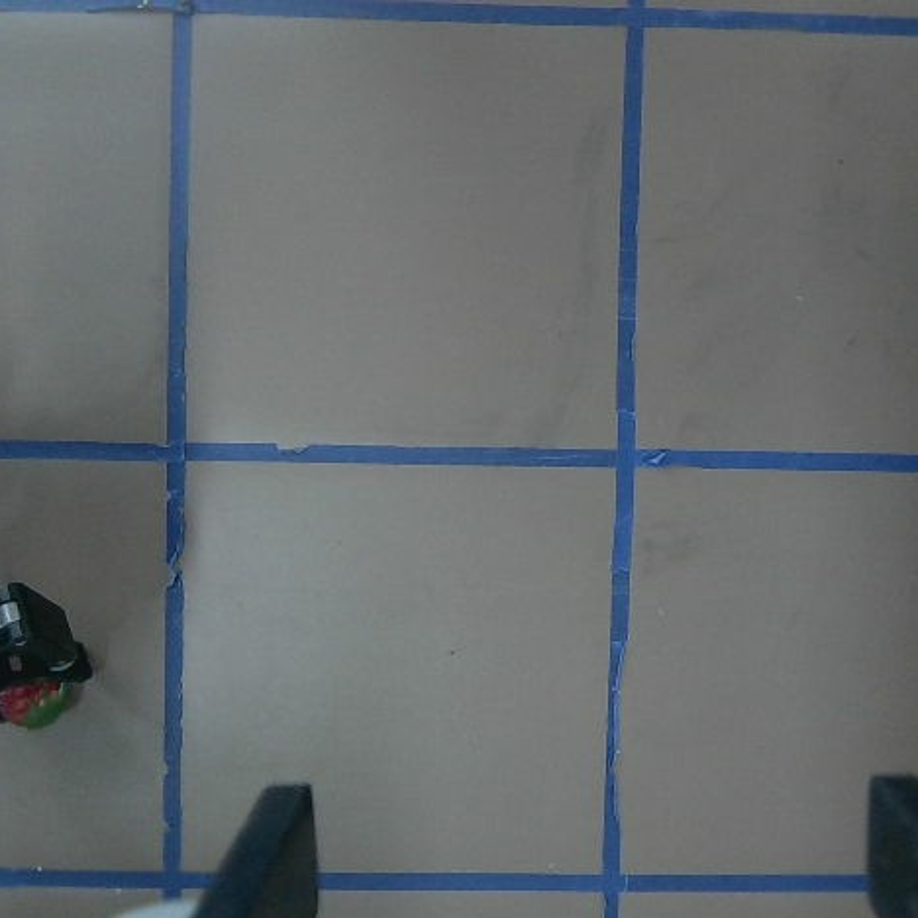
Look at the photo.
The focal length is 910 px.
### How far do I need to slide sideways to line up with the strawberry at pixel (32, 707)? Answer in millimeters.
Probably 266 millimeters to the left.

### What's the forward offset of the strawberry at pixel (32, 707) from the fingertips along the tool axis? Answer in millimeters.
Still 299 millimeters.

